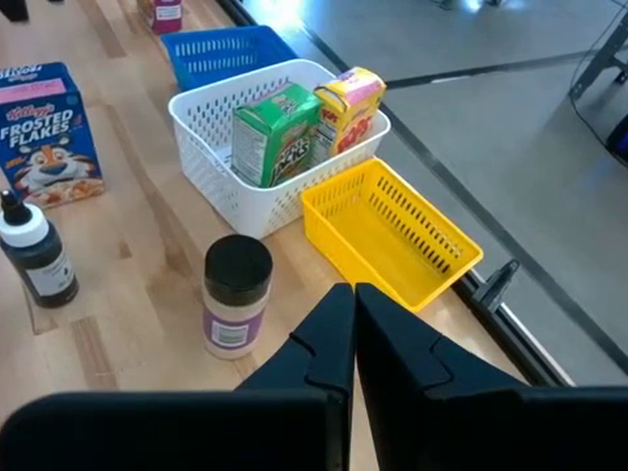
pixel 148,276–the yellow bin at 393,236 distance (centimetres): 24.9
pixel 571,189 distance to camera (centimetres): 196.6
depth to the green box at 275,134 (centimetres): 34.7
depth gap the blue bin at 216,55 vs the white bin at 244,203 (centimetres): 19.1
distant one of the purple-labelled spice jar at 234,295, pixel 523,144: pixel 523,144
